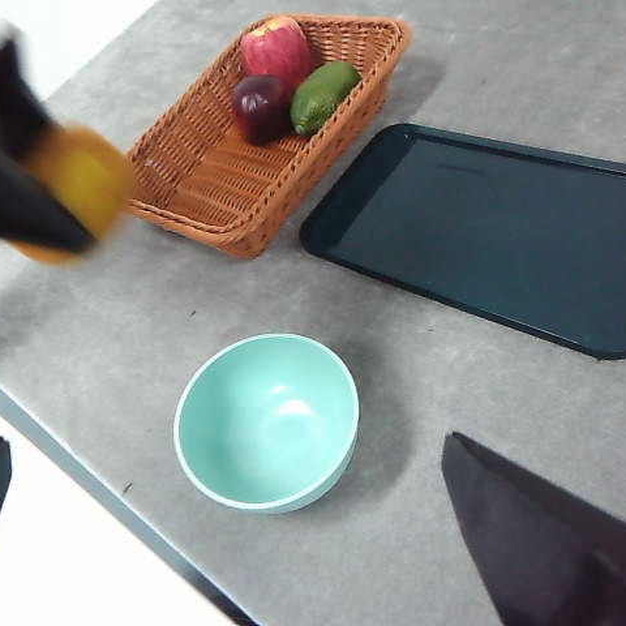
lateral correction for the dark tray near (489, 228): Right.
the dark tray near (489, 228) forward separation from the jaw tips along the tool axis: 33.9 cm.
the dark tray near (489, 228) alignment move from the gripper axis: Right by 20.1 cm / down by 3.2 cm.
